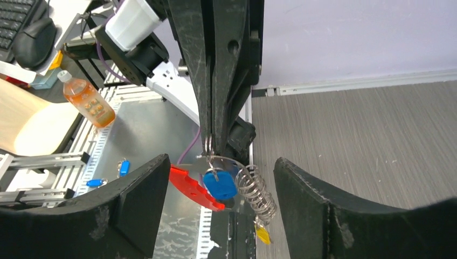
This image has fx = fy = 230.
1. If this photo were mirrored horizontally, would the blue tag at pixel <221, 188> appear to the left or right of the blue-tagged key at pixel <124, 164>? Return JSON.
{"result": "left"}
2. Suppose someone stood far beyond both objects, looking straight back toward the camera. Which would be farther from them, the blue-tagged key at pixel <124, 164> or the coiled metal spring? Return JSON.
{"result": "the coiled metal spring"}
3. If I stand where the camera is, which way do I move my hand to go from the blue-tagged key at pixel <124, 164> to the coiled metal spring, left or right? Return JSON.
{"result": "right"}
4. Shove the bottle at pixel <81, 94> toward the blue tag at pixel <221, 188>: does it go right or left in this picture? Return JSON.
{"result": "right"}
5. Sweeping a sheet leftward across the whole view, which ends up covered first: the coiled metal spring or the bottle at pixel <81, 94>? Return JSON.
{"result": "the coiled metal spring"}
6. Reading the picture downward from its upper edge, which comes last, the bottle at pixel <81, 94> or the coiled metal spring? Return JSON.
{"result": "the coiled metal spring"}
